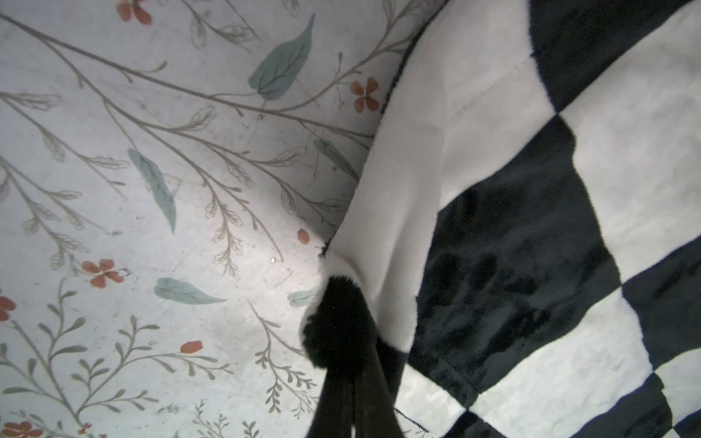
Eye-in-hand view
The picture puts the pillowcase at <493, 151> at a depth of 4.9 inches.
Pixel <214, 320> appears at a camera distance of 5.1 inches.
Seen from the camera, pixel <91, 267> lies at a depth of 4.3 inches.
